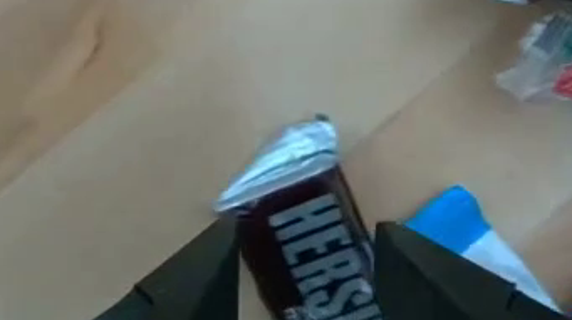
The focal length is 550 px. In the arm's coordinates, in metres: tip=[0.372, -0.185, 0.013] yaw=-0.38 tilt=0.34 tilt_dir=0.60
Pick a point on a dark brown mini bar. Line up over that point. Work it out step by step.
Dark brown mini bar: pixel (309, 282)
Where the gripper would land: (305, 239)
Offset right in the image ≈ 0.001 m
Offset up in the image ≈ -0.009 m
Image right, in the arm's axes = (cos(yaw), sin(yaw)) = (cos(-0.38), sin(-0.38)) = (0.929, -0.371)
Image up, in the arm's axes = (-sin(yaw), cos(yaw)) = (0.371, 0.929)
Move = offset right × image right + offset up × image up = 0.001 × (0.929, -0.371) + (-0.009) × (0.371, 0.929) = (-0.002, -0.009) m
New position = tip + move = (0.372, -0.185) + (-0.002, -0.009) = (0.370, -0.194) m
Length of the move = √((-0.002)² + (-0.009)²) = 0.009 m
Lined up before moving (within 0.02 m)? 0.009 < 0.02, so yes
